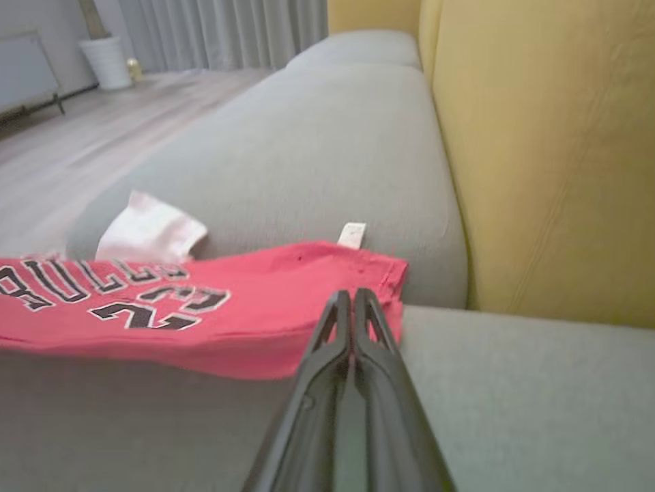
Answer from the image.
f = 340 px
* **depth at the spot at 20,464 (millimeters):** 168
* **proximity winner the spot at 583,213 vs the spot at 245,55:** spot at 583,213
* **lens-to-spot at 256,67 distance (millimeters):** 3430
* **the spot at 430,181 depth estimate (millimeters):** 492
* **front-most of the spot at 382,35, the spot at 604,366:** spot at 604,366
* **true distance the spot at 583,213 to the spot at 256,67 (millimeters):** 3697
